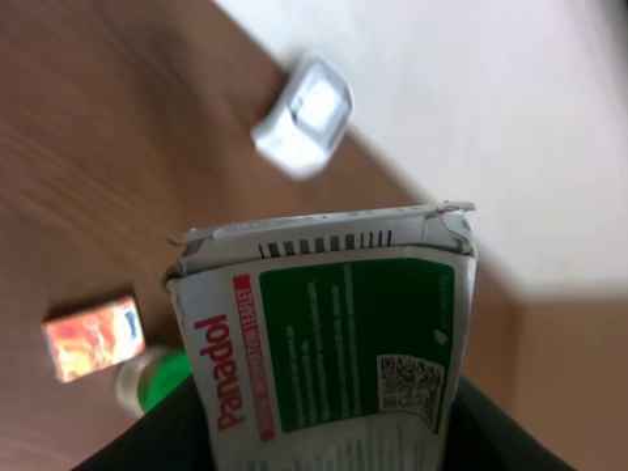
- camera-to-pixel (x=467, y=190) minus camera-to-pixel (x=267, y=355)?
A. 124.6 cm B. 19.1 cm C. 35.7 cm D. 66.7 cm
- D
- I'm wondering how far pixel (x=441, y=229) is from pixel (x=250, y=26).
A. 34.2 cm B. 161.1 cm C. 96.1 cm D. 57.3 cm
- D
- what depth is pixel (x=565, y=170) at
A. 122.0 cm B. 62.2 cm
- B
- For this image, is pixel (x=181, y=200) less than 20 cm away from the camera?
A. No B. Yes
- A
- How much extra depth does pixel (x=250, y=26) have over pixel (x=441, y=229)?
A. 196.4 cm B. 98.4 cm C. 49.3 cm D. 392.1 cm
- C
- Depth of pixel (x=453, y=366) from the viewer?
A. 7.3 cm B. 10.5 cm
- A
